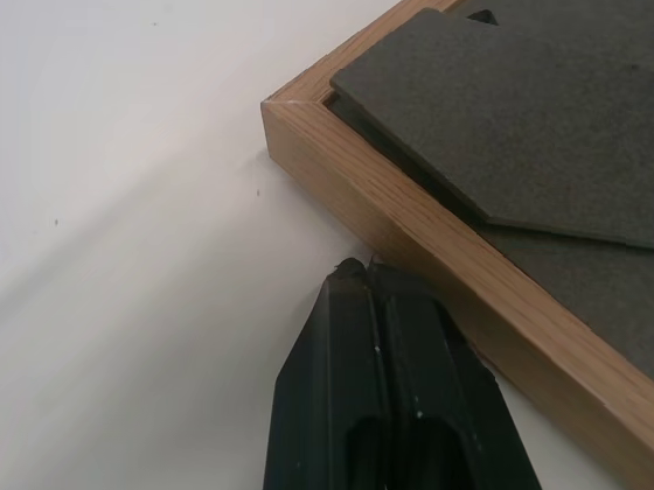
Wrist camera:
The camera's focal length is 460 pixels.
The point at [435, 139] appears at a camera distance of 87 mm.
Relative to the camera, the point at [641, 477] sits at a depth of 75 mm.
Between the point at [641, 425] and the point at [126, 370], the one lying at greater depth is the point at [126, 370].
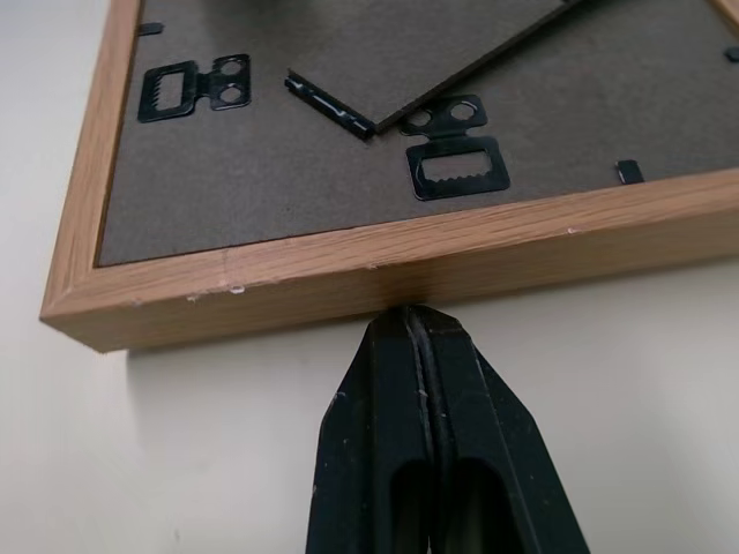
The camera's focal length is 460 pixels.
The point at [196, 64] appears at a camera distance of 120 mm.
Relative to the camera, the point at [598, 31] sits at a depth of 118 mm.
